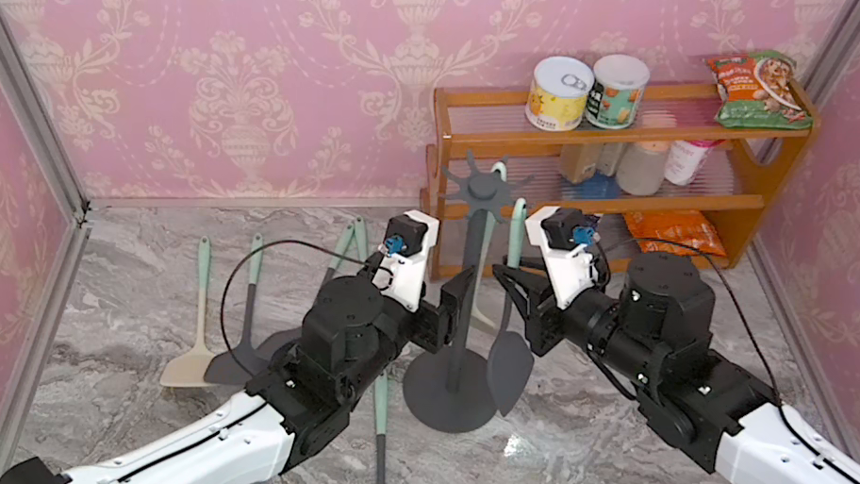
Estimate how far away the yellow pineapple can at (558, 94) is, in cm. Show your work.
Physical size ~ 9.8 cm
Opposite edges: (558, 55), (558, 132)
Size in the image = 132 - 55 = 77 px
Focal length ~ 700 px
Depth = focal length * physical size / size in the image = 700 * 9.8 / 77 = 89.1 cm
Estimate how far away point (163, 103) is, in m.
1.099
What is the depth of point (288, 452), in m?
0.581
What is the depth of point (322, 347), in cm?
58.7
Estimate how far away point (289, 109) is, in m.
1.106
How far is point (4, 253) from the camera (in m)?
1.049
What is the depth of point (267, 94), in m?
1.085
